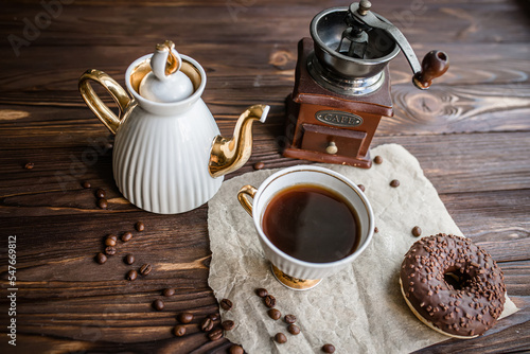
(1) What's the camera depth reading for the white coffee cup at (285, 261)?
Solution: 51.7 cm.
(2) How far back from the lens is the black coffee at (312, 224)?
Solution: 56.1 cm.
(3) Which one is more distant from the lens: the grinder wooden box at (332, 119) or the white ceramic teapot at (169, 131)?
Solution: The grinder wooden box.
